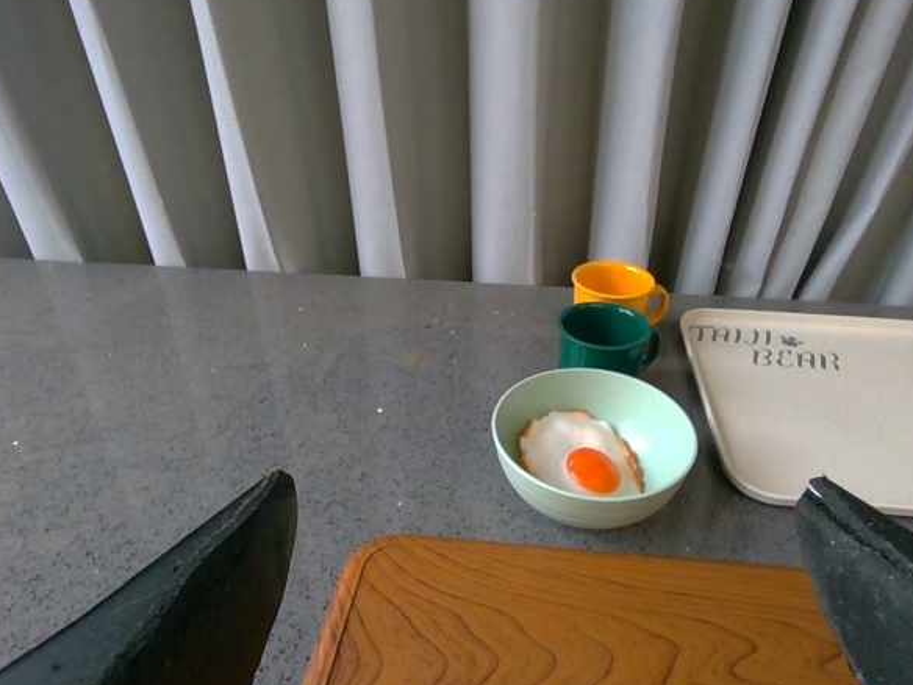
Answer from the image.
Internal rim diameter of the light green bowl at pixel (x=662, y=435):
12.8 centimetres
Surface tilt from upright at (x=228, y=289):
90 deg
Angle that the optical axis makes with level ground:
31 deg
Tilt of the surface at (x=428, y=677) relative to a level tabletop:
1 deg
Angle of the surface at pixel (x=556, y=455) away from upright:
78 deg
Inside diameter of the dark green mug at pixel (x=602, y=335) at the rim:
6.6 centimetres
